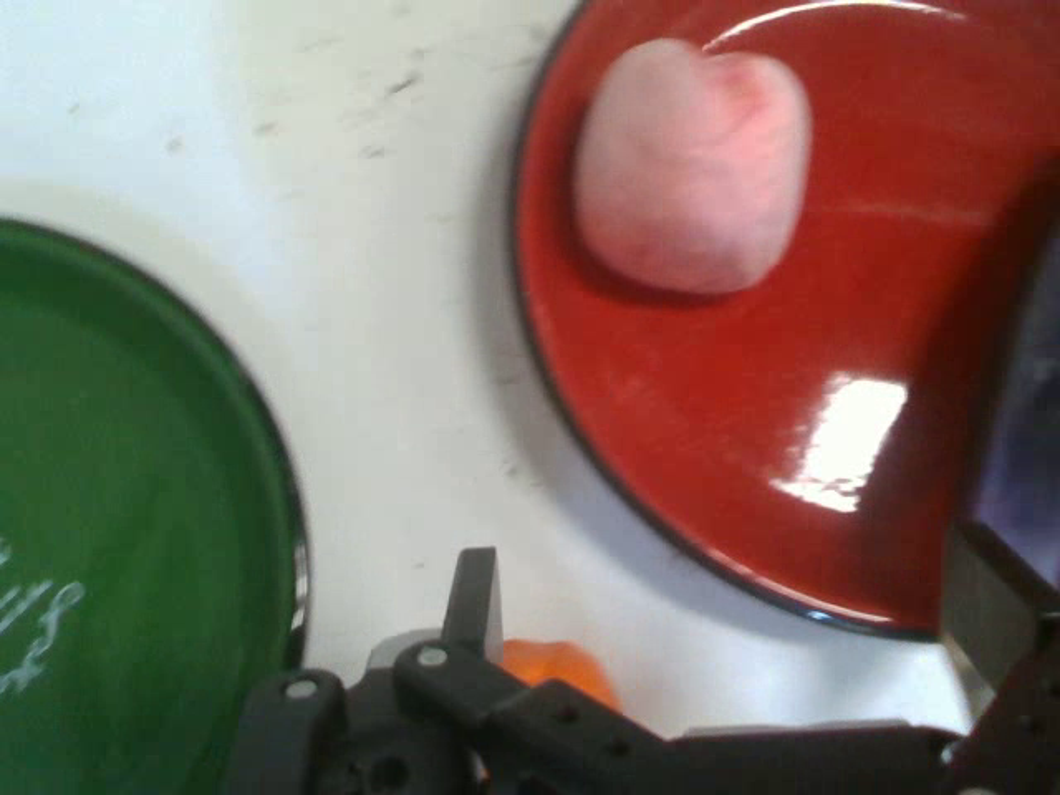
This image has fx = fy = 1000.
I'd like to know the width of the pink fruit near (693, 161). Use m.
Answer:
That'd be about 0.066m.
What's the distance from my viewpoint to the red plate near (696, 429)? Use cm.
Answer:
31.1cm, roughly.
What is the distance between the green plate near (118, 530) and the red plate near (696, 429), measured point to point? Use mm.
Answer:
Around 176mm.
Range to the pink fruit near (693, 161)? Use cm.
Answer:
Estimated at 26.2cm.
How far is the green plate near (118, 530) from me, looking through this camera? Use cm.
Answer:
The green plate near (118, 530) sits about 29.8cm away.
